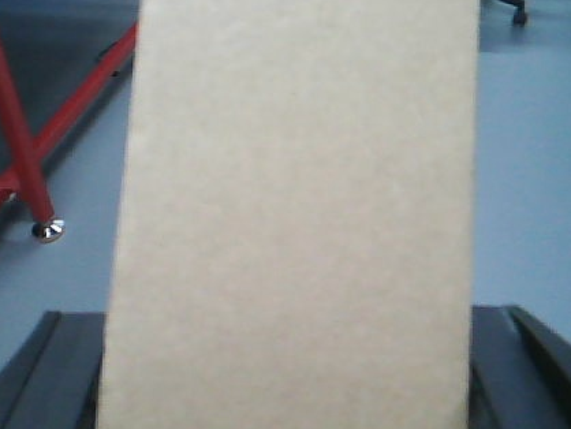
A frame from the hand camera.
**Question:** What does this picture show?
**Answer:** It shows a close view of a plain tan cardboard-like object between dark gripper fingers, above a blue-grey floor with a red metal frame to the left.

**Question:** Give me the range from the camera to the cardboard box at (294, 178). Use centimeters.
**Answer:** 8.9 cm

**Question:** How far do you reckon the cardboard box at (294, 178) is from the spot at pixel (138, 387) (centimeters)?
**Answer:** 3.3 cm

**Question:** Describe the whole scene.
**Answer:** A plain, light brown object that looks like cardboard fills the middle of the view, with dark gripper parts on either side of it at the bottom. Behind it is a smooth blue-grey floor. A red metal frame with a shiny levelling foot stands on the left, and a dark caster is partly visible at the top right.

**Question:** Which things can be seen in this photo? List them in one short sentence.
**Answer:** A plain tan cardboard-like object, a blue-grey floor, a red metal frame with a foot, part of a dark caster, and dark gripper parts at the bottom edge.

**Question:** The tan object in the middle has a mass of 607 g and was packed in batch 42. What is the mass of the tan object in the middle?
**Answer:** 607 g

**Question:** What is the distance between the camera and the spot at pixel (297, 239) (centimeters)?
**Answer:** 8.8 cm

